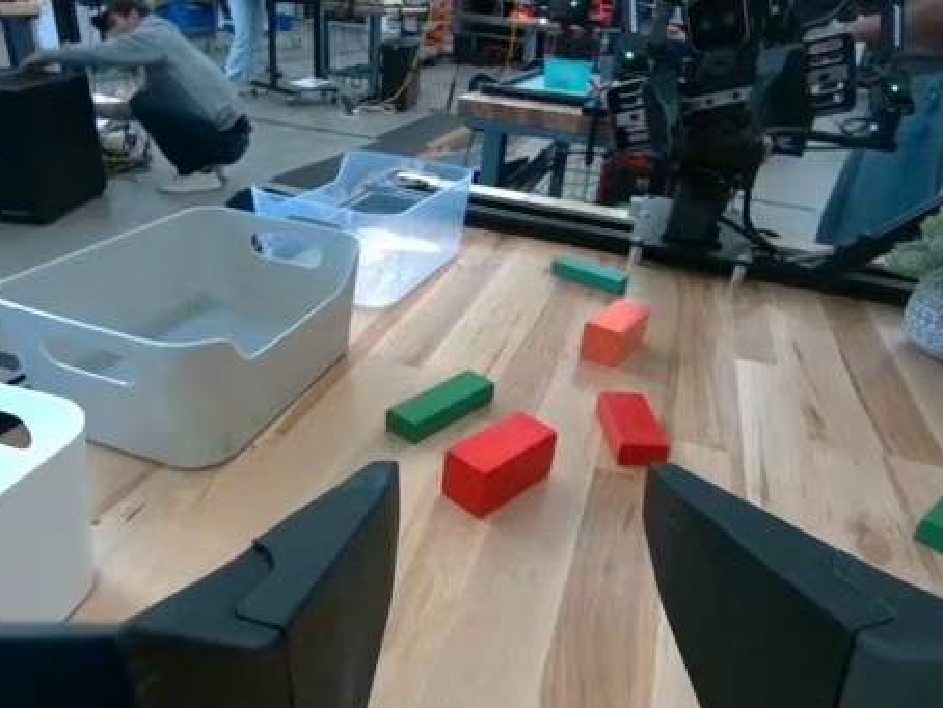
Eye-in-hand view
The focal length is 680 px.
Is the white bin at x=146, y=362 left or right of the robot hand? left
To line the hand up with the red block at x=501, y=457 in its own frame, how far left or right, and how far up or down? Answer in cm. right: 0.5cm / down: 10.1cm
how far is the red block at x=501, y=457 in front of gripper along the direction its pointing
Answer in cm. 21.8cm
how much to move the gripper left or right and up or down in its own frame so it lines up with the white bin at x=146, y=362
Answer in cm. left: 16.7cm / down: 4.6cm
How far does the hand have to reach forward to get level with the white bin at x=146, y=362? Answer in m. 0.207m
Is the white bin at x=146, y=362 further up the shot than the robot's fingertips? yes
